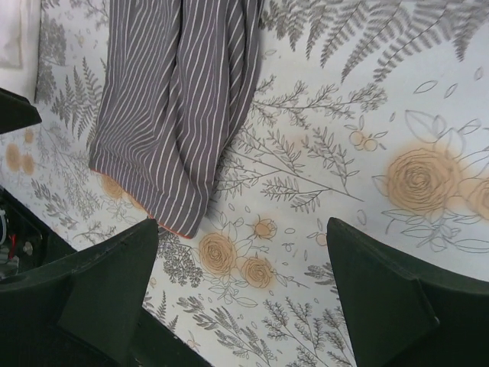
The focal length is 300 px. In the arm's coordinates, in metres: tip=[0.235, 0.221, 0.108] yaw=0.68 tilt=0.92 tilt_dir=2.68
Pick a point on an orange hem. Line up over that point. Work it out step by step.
Orange hem: at (92, 170)
Where the gripper would land: (300, 205)
Gap right in the picture ≈ -0.208 m
Gap up in the picture ≈ 0.027 m
Picture right, in the arm's axes = (cos(yaw), sin(yaw)) = (cos(0.68), sin(0.68)) = (0.778, 0.629)
Picture up, in the arm's axes = (-sin(yaw), cos(yaw)) = (-0.629, 0.778)
Move = gap right · picture right + gap up · picture up = -0.208 · (0.778, 0.629) + 0.027 · (-0.629, 0.778) = (-0.179, -0.110) m
New position = tip + move = (0.235, 0.221) + (-0.179, -0.110) = (0.056, 0.111) m
Distance to move = √((-0.179)² + (-0.110)²) = 0.210 m
Lined up already (within 0.02 m)? 0.210 ≥ 0.02, so no
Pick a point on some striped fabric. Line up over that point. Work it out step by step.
Striped fabric: at (182, 63)
Where the gripper would land: (300, 205)
Gap right in the picture ≈ -0.089 m
Gap up in the picture ≈ 0.112 m
Picture right, in the arm's axes = (cos(yaw), sin(yaw)) = (cos(0.68), sin(0.68)) = (0.778, 0.629)
Picture up, in the arm's axes = (-sin(yaw), cos(yaw)) = (-0.629, 0.778)
Move = gap right · picture right + gap up · picture up = -0.089 · (0.778, 0.629) + 0.112 · (-0.629, 0.778) = (-0.140, 0.031) m
New position = tip + move = (0.235, 0.221) + (-0.140, 0.031) = (0.095, 0.252) m
Distance to move = √((-0.140)² + 0.031²) = 0.143 m
Lined up already (within 0.02 m)? 0.143 ≥ 0.02, so no
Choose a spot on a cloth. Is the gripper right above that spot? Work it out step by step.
Cloth: at (17, 79)
Where the gripper would land: (300, 205)
Gap right in the picture ≈ -0.365 m
Gap up in the picture ≈ 0.141 m
Picture right, in the arm's axes = (cos(yaw), sin(yaw)) = (cos(0.68), sin(0.68)) = (0.778, 0.629)
Picture up, in the arm's axes = (-sin(yaw), cos(yaw)) = (-0.629, 0.778)
Move = gap right · picture right + gap up · picture up = -0.365 · (0.778, 0.629) + 0.141 · (-0.629, 0.778) = (-0.373, -0.120) m
New position = tip + move = (0.235, 0.221) + (-0.373, -0.120) = (-0.138, 0.101) m
Distance to move = √((-0.373)² + (-0.120)²) = 0.392 m
Lined up (within 0.02 m)? 0.392 ≥ 0.02, so no
